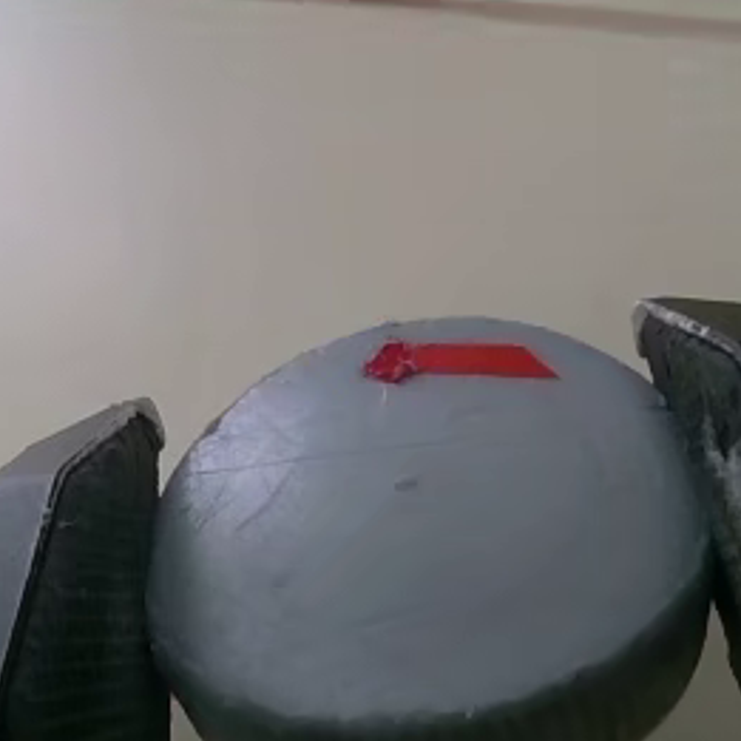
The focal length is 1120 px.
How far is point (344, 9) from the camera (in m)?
0.238
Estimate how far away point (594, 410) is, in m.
0.092
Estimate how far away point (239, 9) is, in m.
0.247
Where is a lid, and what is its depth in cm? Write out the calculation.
Location: (424, 563)
Opposite edges: (160, 663), (693, 485)
Size in pixels = √((693 - 160)² + (663 - 485)²) = 562 px
Physical size ≈ 4.2 cm
Distance from the camera = focal length × physical size / size in pixels = 1120 × 4.2 / 562 = 8.4 cm
